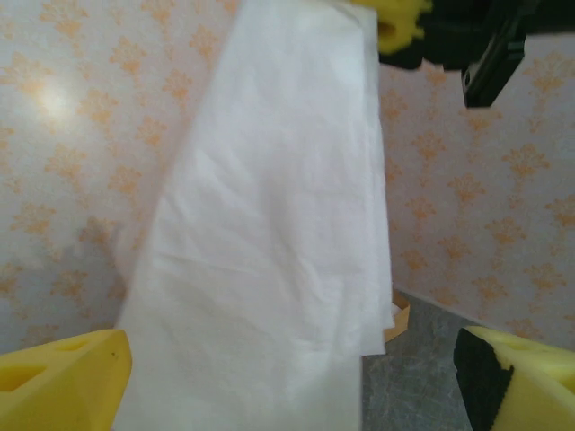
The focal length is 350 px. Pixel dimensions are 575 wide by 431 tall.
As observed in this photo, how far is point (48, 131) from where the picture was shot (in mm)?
492

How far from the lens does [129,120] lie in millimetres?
571

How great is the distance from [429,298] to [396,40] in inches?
27.18

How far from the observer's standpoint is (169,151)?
25.17 inches

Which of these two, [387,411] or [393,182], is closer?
[387,411]

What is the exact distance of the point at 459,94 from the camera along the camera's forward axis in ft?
1.711

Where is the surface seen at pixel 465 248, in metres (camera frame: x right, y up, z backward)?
(0.329, -0.057, -0.632)

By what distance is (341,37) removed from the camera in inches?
5.04

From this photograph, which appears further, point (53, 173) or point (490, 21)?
point (53, 173)

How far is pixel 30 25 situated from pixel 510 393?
0.594 m

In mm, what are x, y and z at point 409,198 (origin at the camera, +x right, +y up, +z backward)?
(237, 33, -664)

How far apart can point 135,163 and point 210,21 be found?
0.937ft

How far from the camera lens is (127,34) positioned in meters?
0.529

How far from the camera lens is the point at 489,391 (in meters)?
0.077

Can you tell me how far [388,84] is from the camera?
58.9cm

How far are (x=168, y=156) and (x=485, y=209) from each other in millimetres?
553

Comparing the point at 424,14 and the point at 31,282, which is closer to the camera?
the point at 424,14
